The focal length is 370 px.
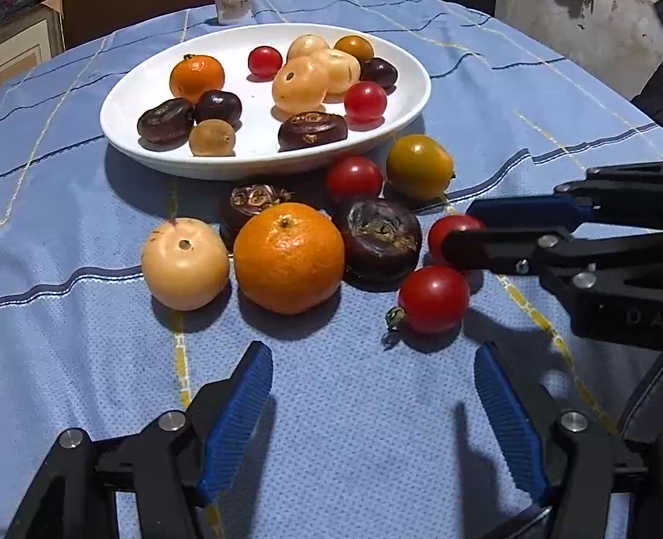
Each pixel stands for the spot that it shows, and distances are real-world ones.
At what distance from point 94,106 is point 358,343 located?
359 millimetres

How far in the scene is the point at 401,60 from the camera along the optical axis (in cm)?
28.1

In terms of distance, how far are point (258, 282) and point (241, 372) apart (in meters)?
0.05

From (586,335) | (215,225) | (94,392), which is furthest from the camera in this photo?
(215,225)

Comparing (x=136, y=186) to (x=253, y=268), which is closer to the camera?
(x=253, y=268)

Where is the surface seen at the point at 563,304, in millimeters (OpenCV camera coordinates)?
(70, 11, 97)

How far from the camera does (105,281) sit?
6.68 inches

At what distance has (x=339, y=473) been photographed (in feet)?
0.39

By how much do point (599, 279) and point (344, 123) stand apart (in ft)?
0.55

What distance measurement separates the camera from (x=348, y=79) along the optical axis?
0.25 metres

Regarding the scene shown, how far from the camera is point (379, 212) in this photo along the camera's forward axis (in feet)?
0.57

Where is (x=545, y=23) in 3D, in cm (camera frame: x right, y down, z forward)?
(93.3, -111.6, 119.4)

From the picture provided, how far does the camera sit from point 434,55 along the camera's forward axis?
0.37 meters

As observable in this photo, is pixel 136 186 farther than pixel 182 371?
Yes

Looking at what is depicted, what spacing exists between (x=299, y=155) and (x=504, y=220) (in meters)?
0.10

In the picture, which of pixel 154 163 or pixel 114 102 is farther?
pixel 114 102

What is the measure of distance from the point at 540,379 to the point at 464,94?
266 millimetres

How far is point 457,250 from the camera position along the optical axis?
0.480 feet

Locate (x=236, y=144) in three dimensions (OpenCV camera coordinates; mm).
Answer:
(-65, -82, 231)

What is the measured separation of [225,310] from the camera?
164 millimetres

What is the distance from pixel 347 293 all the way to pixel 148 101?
0.24 metres

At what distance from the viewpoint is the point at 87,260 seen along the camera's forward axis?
0.18 m

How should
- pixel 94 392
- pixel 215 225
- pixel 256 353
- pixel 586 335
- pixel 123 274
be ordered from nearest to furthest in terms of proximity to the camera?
pixel 586 335, pixel 256 353, pixel 94 392, pixel 123 274, pixel 215 225
